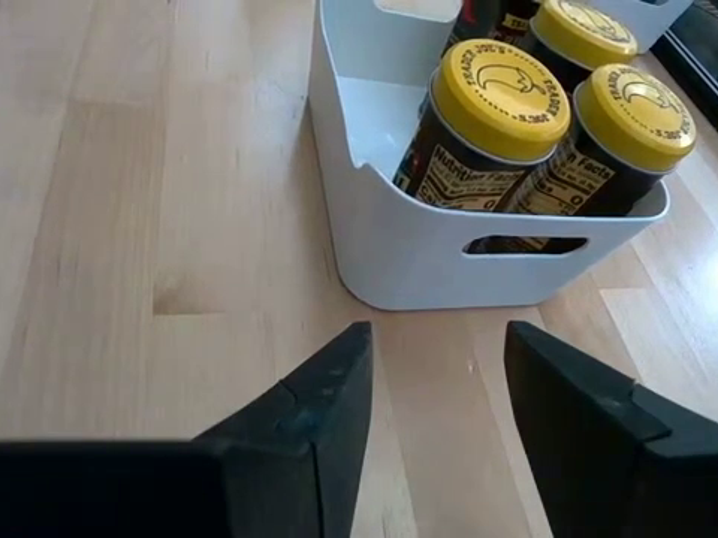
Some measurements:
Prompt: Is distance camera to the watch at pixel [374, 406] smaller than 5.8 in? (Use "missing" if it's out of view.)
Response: missing

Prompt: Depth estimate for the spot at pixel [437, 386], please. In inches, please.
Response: 8.4

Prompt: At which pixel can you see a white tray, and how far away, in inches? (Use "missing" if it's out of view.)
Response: [362, 238], 7.8 in

